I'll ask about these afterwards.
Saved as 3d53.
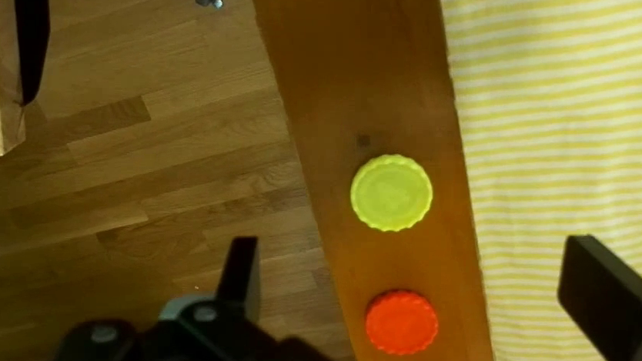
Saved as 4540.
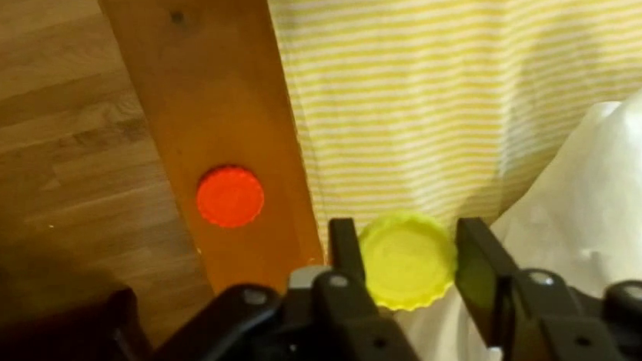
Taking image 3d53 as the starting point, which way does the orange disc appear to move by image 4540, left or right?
Left
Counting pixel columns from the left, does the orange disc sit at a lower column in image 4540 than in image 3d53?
Yes
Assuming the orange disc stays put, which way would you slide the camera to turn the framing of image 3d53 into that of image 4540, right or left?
Right
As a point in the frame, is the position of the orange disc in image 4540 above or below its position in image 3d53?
Above
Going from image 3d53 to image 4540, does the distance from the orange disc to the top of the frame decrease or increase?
Decrease
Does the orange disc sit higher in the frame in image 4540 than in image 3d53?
Yes
